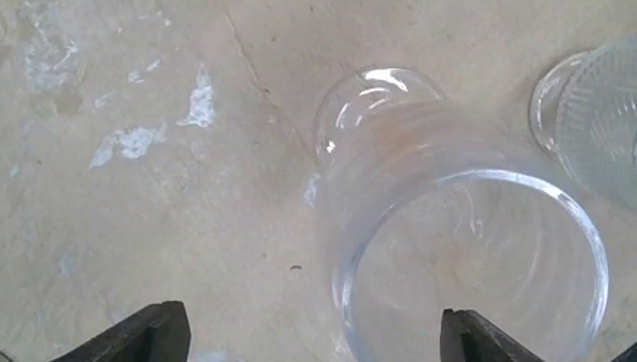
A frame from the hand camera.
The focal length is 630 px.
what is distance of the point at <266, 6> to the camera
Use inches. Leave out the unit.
11.4
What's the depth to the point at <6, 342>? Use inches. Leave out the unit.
12.8
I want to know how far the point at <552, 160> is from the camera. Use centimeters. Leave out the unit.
30.6
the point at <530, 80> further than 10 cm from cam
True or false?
true
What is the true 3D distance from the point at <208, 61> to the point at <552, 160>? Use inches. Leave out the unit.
6.8
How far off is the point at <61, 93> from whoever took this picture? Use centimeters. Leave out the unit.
29.7
